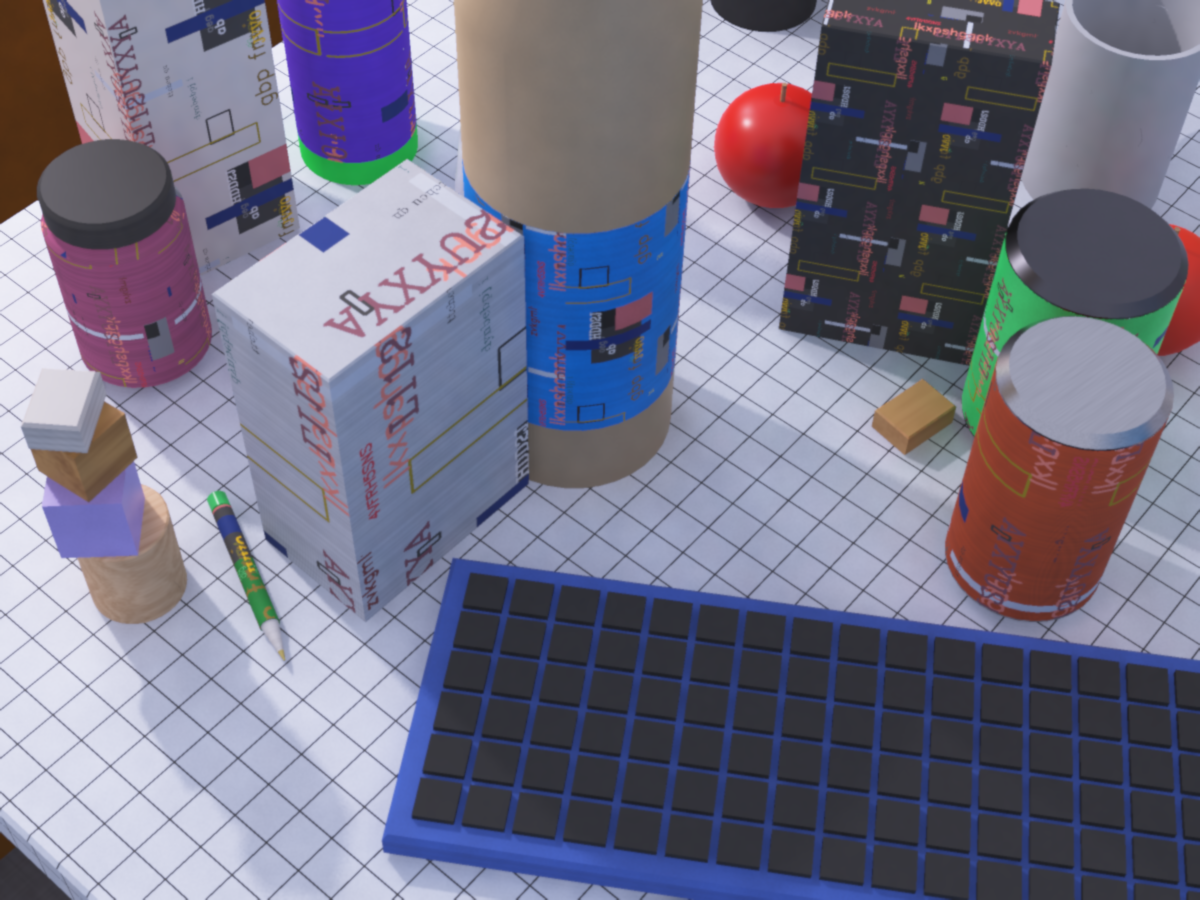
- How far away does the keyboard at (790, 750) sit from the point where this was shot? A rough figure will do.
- around 27in
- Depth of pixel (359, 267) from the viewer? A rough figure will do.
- around 26in
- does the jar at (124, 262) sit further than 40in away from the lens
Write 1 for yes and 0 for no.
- 0
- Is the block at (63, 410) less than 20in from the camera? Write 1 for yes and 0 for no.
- 0
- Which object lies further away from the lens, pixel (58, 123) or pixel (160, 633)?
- pixel (58, 123)
